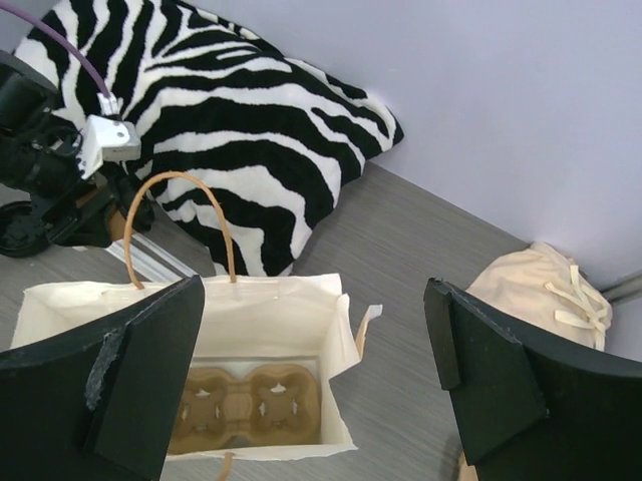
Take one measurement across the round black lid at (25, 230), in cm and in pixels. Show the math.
Real span ≈ 8.9 cm
Endpoints: (25, 201), (25, 257)
Span in the image = 257 - 201 = 56 px
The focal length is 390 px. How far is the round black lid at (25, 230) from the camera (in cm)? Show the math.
Distance from the camera = focal length * real span / span in the image = 390 * 8.9 / 56 = 62.0 cm
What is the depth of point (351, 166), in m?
0.612
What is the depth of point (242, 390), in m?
0.551
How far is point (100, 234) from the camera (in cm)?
47.6
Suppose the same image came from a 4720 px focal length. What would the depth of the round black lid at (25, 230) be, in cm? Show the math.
Distance from the camera = focal length * real span / span in the image = 4720 * 8.9 / 56 = 750.1 cm
